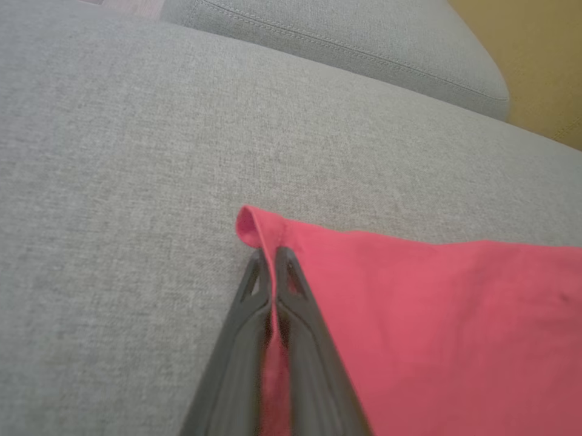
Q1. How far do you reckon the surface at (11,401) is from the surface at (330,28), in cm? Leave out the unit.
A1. 44.8

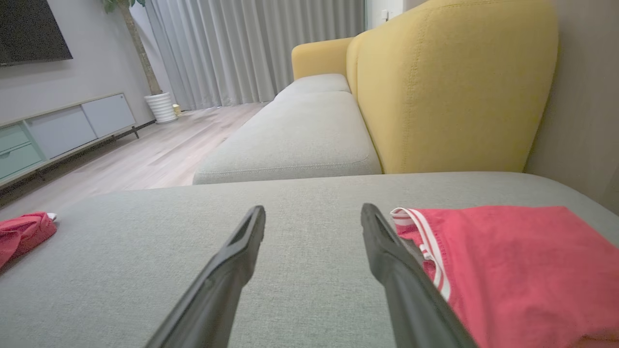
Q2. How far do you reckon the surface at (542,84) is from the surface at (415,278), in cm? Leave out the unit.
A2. 61.9

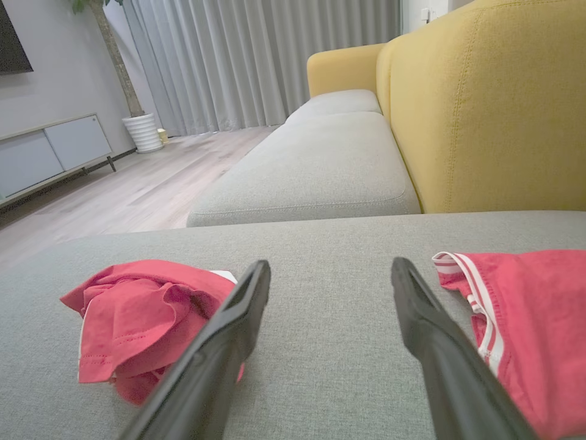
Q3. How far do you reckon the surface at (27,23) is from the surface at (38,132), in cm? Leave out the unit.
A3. 109.4

